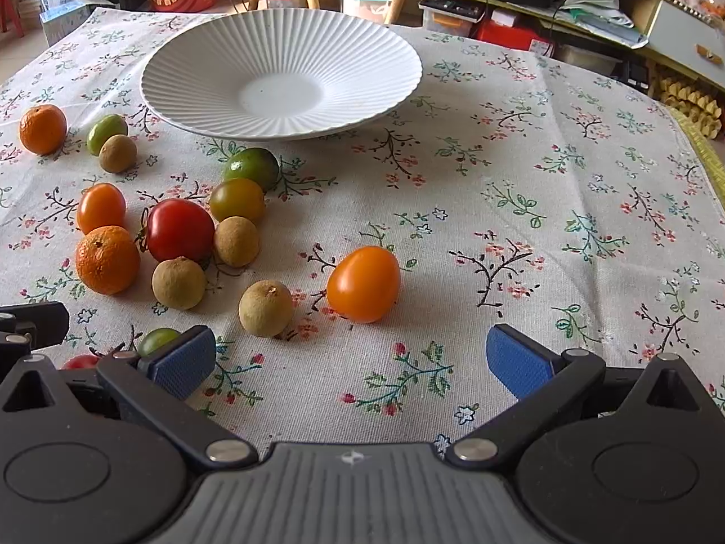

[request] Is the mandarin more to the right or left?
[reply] left
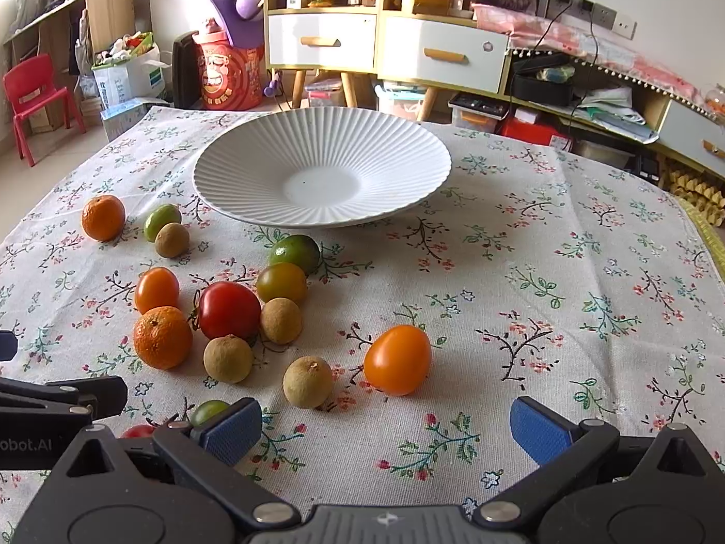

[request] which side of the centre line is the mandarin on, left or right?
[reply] left
